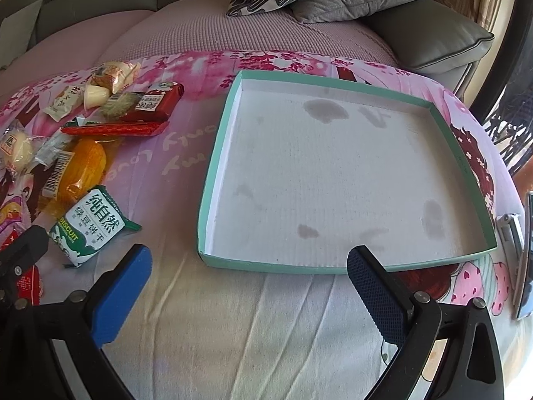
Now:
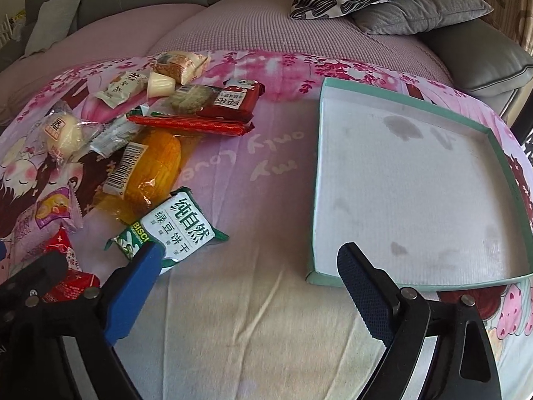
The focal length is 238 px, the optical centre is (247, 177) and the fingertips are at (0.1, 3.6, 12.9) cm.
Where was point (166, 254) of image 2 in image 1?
[86, 243]
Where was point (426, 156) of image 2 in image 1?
[350, 136]
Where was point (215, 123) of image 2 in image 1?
[128, 127]
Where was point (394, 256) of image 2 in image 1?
[303, 239]
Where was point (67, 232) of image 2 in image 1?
[18, 233]
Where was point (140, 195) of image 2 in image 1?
[68, 195]
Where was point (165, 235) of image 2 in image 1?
[84, 227]
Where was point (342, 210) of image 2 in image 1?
[245, 196]
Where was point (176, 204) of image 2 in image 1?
[90, 199]
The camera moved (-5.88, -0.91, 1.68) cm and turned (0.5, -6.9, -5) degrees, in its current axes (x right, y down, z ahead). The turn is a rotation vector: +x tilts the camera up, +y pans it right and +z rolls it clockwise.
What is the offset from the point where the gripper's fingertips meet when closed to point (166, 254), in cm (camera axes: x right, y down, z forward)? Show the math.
Match in image 1: (86, 243)
Lens distortion: too large to triangulate
Estimated depth ≈ 15.1 cm
Right of the camera ≈ -5.6 cm
Down from the camera ≈ 5.3 cm
From the fingertips = (right, down, depth) - fingertips = (-5.6, 5.3, 15.1) - (0.1, 3.6, 12.9) = (-5.7, 1.7, 2.2) cm
Between the fingers? no
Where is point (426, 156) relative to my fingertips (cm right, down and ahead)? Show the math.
Match in image 1: (350, 136)
Lens distortion: too large to triangulate
Estimated depth ≈ 21.9 cm
Right of the camera ≈ 20.8 cm
Down from the camera ≈ -2.4 cm
From the fingertips = (right, down, depth) - fingertips = (20.8, -2.4, 21.9) - (0.1, 3.6, 12.9) = (20.7, -6.0, 9.0) cm
Between the fingers? no
